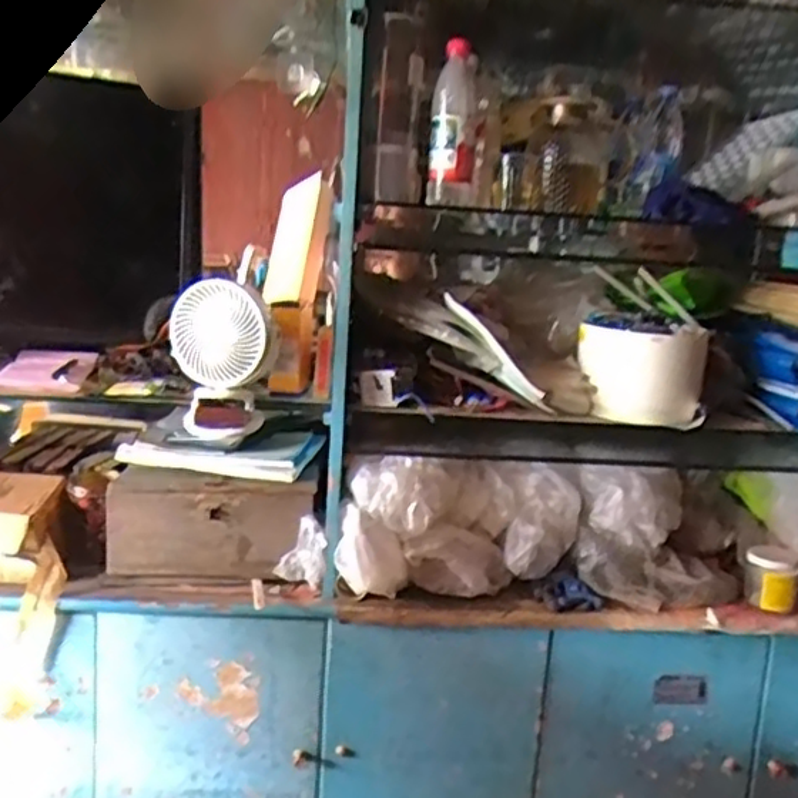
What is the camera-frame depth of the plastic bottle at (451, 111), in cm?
113.0
